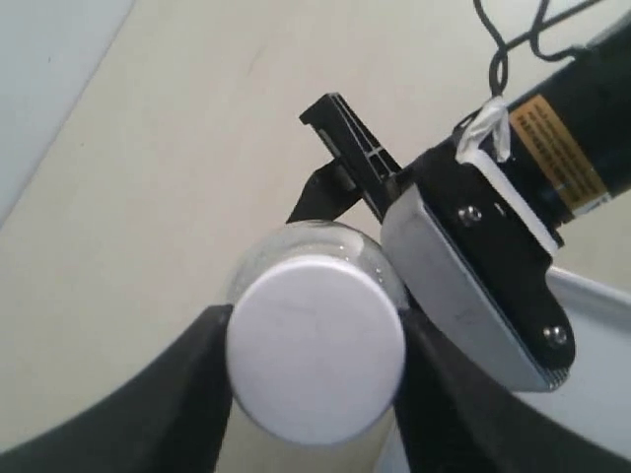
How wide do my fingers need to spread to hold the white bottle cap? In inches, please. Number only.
1.4

